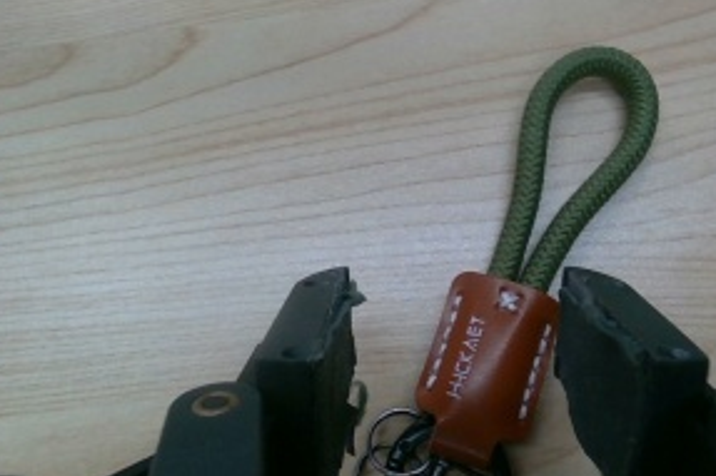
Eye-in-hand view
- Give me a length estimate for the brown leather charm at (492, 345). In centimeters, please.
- It's about 3.9 centimeters long.
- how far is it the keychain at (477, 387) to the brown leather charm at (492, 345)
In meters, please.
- roughly 0.009 meters
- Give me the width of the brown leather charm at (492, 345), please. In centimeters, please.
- Around 2.4 centimeters across.
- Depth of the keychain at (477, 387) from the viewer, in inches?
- 4.4 inches.
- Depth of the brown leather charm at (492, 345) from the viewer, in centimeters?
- Looks like 11.4 centimeters.
